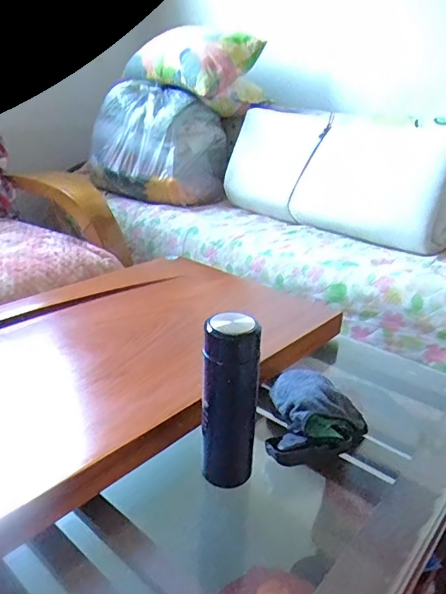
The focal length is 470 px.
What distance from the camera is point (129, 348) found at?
30.31 inches

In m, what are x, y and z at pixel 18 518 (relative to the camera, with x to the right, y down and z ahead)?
(-0.228, 0.246, 0.527)

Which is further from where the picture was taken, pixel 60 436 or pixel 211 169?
pixel 211 169

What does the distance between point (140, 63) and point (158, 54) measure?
0.329 ft

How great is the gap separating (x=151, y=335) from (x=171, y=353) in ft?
0.235

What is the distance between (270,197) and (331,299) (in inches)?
21.15

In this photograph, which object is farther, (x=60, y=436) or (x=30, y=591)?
(x=60, y=436)

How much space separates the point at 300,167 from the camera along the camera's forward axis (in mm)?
1514

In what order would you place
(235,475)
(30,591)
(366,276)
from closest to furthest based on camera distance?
1. (30,591)
2. (235,475)
3. (366,276)

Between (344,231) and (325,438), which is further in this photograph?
(344,231)

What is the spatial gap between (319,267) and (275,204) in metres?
0.470

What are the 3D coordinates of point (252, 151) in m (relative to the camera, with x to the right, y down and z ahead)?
(0.100, -0.499, 1.622)

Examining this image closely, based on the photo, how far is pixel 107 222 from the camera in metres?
1.426

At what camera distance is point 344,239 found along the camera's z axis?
141.9cm

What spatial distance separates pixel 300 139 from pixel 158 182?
0.523 m

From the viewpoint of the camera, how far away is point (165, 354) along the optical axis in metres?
0.735

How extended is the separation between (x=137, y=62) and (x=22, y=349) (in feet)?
4.650

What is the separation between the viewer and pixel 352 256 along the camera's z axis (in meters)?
1.255

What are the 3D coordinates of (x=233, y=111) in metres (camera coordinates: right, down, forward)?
(0.037, -0.674, 1.728)

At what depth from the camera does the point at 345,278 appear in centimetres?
121.1

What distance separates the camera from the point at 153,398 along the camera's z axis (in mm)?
661

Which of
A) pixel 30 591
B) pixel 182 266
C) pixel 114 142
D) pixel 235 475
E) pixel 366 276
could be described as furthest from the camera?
pixel 114 142

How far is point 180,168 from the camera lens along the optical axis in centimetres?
170.0
